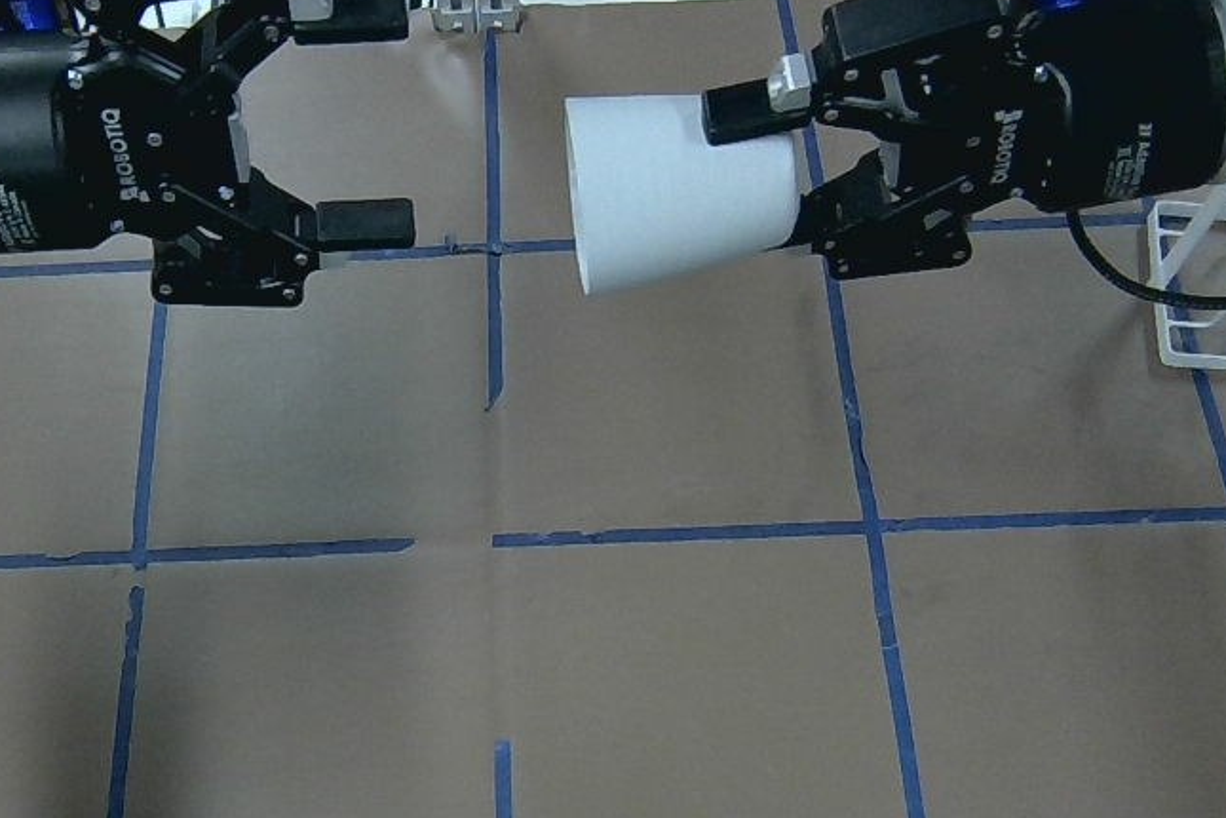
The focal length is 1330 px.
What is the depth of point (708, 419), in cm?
91.1
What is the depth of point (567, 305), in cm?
95.1
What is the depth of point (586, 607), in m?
0.863
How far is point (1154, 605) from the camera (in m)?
0.840
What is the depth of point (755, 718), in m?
0.828
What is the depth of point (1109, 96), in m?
0.467
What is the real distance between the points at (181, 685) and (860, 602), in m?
0.441
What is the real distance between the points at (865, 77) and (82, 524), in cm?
61.3
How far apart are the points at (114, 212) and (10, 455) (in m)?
0.493
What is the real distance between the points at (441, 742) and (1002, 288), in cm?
51.5
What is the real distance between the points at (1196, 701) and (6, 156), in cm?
74.0
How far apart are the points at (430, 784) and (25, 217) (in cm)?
46.4
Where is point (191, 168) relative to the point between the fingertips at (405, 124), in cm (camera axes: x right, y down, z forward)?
-7.6, 1.7, -0.5
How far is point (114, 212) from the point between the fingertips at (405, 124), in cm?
11.1
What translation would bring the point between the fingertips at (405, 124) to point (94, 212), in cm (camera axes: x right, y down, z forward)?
-10.8, 3.5, -1.4
